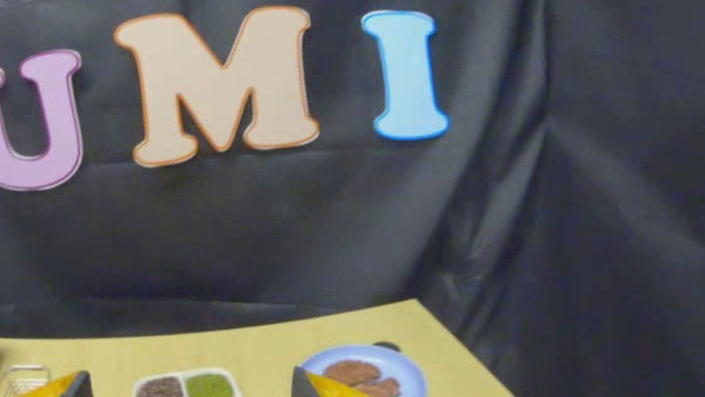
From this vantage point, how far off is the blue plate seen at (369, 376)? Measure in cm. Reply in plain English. I'd estimate 53.0 cm.
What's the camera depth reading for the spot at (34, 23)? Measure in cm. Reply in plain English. It's 53.8 cm away.
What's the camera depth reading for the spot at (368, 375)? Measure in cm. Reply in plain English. It's 53.2 cm away.
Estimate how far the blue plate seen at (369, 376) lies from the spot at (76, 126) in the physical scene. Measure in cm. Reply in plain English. That's roughly 70.2 cm.
